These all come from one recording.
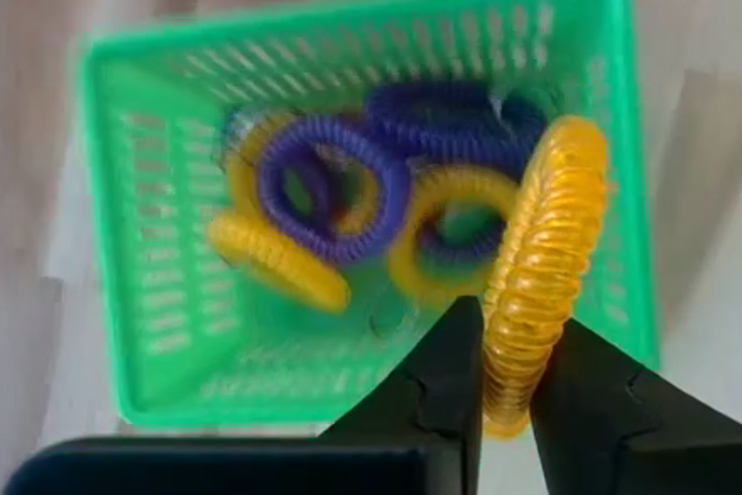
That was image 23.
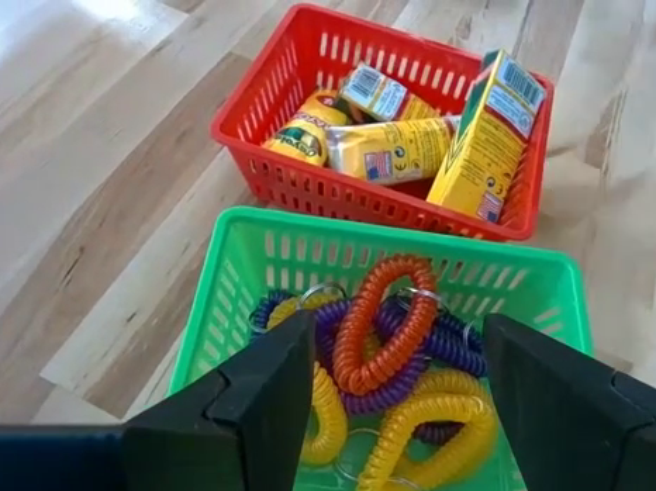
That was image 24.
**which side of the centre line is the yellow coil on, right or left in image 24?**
right

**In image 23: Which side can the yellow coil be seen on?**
right

